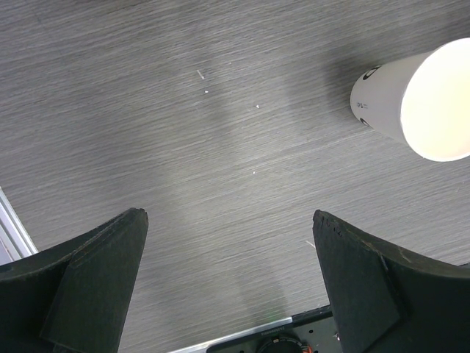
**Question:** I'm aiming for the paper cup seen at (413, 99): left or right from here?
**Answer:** It's right for the paper cup seen at (413, 99).

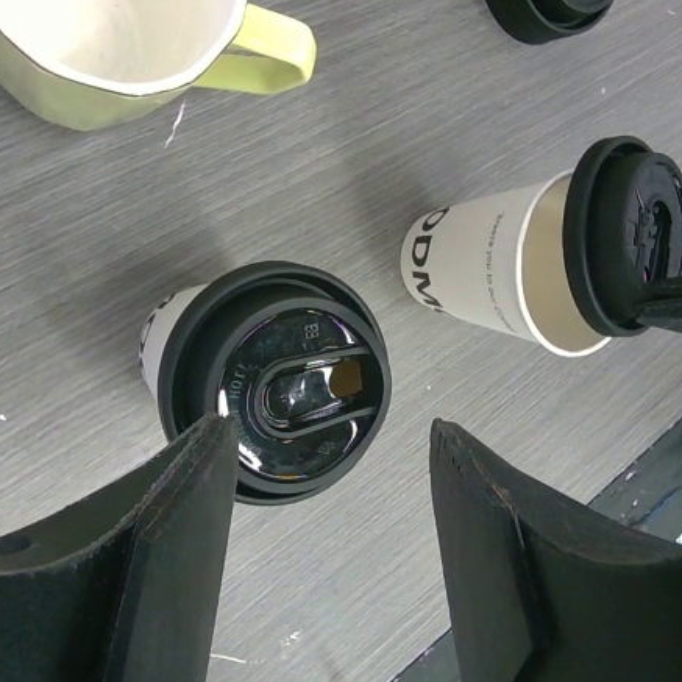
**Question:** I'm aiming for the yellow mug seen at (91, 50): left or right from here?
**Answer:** It's left for the yellow mug seen at (91, 50).

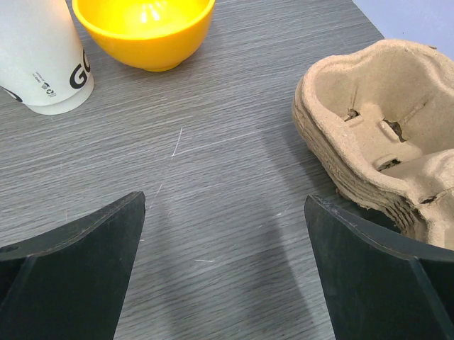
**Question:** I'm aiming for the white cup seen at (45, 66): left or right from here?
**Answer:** It's left for the white cup seen at (45, 66).

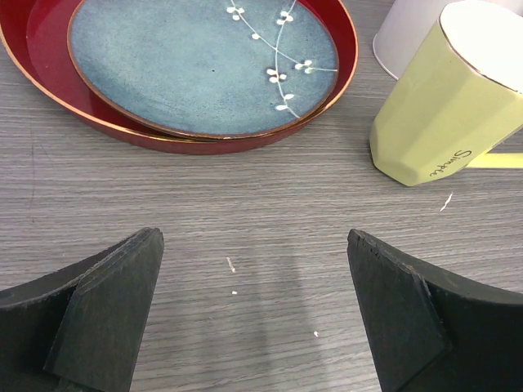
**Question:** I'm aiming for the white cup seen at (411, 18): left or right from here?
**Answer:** It's right for the white cup seen at (411, 18).

